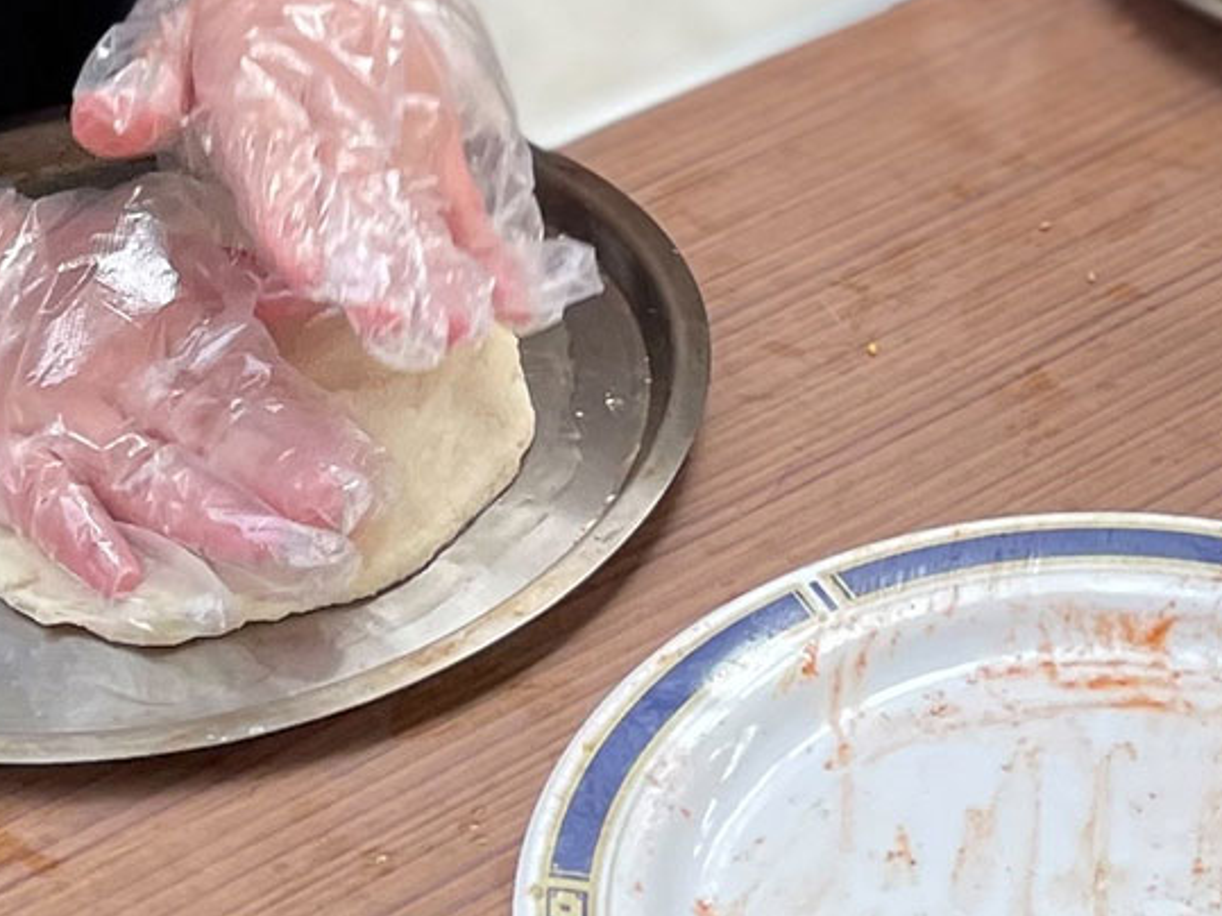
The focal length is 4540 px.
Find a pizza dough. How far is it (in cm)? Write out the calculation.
Pixel: (395, 538)
Endpoints: (21, 613), (524, 402)
Size in pixels = √((524 − 21)² + (613 − 402)²) = 545 px
Physical size ≈ 13.8 cm
Distance from the camera = focal length × physical size / size in pixels = 4540 × 13.8 / 545 = 115.0 cm
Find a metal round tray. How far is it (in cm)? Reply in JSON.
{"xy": [7, 679], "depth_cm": 109.5}
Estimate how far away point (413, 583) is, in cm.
112.0
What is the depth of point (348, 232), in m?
1.14
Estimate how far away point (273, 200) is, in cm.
115.5
